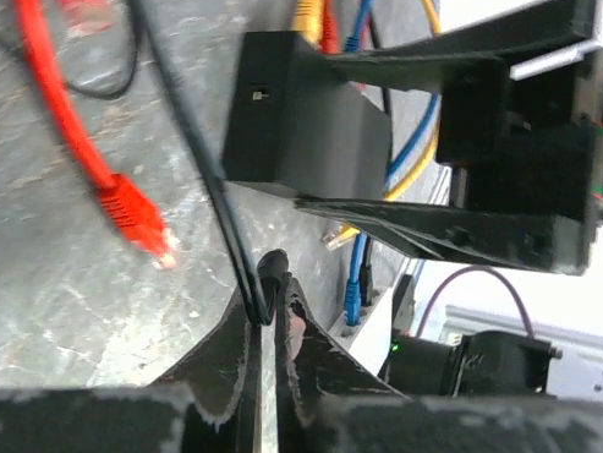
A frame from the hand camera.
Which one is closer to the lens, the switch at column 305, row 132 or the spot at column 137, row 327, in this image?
I'd say the spot at column 137, row 327.
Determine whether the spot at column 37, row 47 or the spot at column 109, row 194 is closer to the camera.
The spot at column 37, row 47 is the nearer one.
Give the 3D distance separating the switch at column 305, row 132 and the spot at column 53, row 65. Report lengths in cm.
12.2 centimetres or so.
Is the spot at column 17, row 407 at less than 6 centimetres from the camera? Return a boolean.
true
